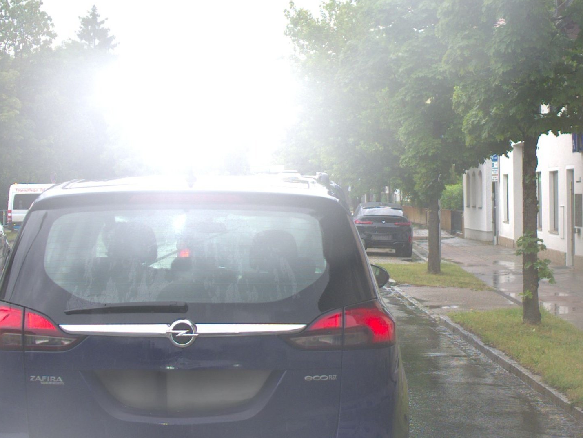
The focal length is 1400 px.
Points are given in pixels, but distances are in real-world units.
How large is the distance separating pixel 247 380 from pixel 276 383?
0.39ft

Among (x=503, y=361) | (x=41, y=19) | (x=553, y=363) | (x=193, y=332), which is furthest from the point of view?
(x=41, y=19)

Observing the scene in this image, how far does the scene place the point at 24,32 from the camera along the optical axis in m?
56.8

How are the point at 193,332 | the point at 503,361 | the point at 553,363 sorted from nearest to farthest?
the point at 193,332
the point at 553,363
the point at 503,361

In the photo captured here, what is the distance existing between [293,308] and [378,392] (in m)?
0.45

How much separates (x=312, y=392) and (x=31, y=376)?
104cm

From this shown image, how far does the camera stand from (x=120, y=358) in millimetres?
5123

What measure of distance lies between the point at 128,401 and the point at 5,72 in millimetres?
51783

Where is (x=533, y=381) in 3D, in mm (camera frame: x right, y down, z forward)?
(2147, 1428, 12362)

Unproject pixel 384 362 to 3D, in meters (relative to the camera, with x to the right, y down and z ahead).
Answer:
(0.35, 0.53, 5.24)

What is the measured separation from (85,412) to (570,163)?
31591mm

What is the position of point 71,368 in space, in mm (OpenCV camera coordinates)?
(-812, 546, 5161)

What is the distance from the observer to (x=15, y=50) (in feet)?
187

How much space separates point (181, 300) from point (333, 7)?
50.8m

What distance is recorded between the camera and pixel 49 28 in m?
60.1

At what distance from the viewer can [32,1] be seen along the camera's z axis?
58.4 m

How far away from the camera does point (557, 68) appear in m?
15.0

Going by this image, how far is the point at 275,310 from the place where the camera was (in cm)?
519

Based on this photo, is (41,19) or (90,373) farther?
(41,19)

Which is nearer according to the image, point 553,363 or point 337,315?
point 337,315

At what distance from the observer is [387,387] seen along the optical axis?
527 centimetres

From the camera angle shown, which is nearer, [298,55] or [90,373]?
[90,373]

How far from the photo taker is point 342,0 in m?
58.0
